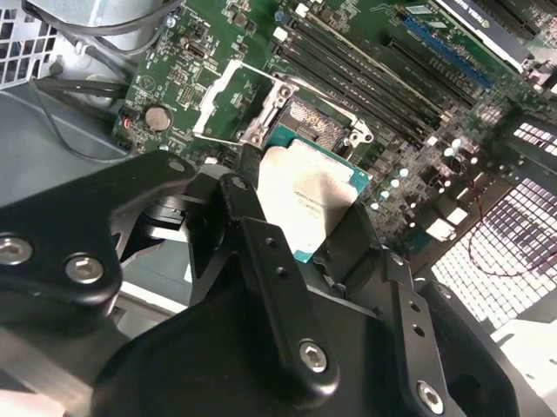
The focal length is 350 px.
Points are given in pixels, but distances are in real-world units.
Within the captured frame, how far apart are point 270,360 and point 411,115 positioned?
274 millimetres

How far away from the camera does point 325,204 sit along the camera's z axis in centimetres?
14.3

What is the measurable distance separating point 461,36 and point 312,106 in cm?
11.6

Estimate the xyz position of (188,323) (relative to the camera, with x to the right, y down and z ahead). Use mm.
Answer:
(-17, 22, 66)

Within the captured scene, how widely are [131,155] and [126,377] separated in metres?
0.279

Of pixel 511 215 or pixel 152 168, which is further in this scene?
pixel 511 215

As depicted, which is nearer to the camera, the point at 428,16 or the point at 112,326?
the point at 112,326

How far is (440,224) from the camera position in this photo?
1.023 feet

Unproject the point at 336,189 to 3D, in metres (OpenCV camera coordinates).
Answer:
(0.024, -0.007, 0.141)

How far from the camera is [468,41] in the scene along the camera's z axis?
20.4 cm

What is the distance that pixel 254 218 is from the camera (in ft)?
0.318

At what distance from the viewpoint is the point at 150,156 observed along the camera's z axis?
103 mm

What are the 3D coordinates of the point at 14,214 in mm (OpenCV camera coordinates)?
(-50, 1, 64)

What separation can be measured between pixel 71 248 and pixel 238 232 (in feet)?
0.124

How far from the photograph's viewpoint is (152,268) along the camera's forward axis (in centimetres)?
20.8

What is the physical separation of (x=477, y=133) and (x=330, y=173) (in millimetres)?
230

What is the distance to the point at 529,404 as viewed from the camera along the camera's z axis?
8.0 cm

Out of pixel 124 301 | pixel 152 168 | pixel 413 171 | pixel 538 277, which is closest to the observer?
pixel 152 168

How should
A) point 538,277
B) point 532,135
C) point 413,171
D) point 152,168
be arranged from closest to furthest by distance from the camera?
point 152,168 < point 538,277 < point 532,135 < point 413,171

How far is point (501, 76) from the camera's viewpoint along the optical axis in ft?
0.737

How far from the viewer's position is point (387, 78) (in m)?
0.274

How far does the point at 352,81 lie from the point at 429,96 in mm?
66
